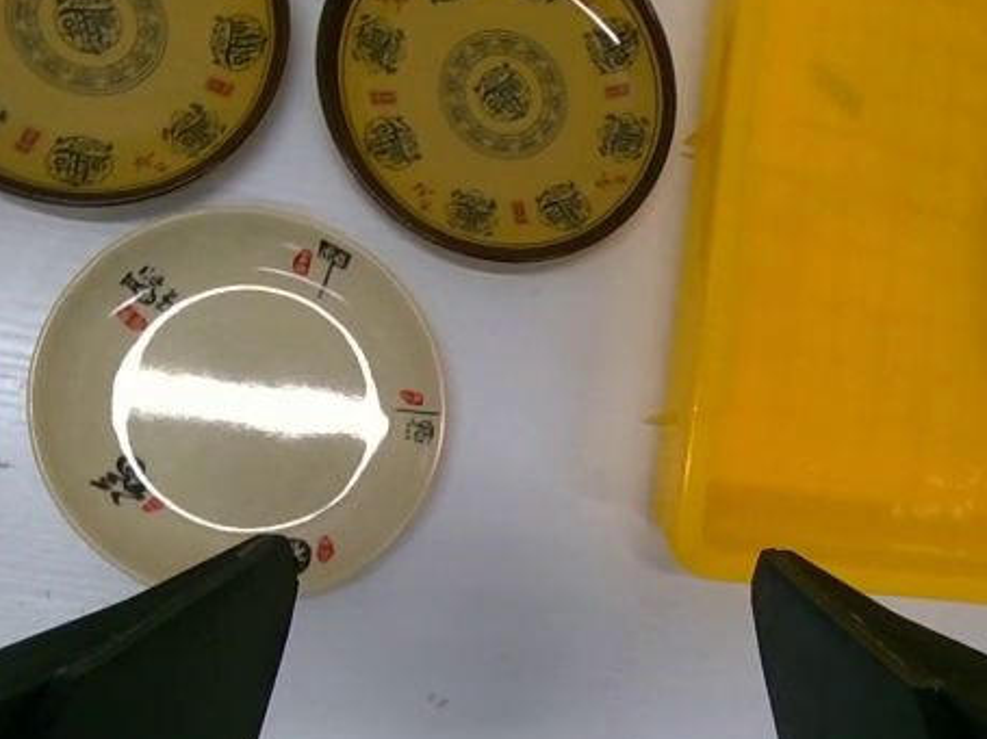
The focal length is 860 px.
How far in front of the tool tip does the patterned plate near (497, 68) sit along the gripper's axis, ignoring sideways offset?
Around 27.8 centimetres
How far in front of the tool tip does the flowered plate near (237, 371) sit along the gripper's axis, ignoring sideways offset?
Around 15.9 centimetres
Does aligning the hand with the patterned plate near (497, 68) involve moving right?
Nope
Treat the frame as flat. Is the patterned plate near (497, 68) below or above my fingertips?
Above
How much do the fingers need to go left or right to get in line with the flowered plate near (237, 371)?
Left 12.0 centimetres
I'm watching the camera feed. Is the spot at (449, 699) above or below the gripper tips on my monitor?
Below
